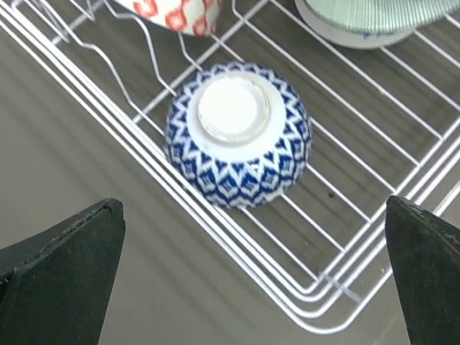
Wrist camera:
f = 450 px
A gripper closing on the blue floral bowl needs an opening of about 10.5 centimeters.
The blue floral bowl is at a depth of 30.5 centimeters.
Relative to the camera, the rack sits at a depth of 38.1 centimeters.
